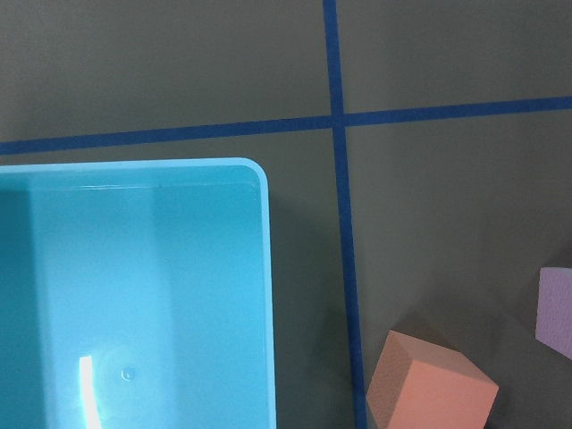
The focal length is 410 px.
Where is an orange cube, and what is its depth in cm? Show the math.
Location: (429, 387)
Opposite edges: (374, 375), (489, 413)
Apparent size = sqrt((489 - 374)^2 + (413 - 375)^2) = 121 px
Actual size ≈ 8.6 cm
Depth = focal length * actual size / apparent size = 410 * 8.6 / 121 = 29.1 cm
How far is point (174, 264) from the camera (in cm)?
32.8
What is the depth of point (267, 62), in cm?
32.5
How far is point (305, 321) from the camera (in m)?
0.338
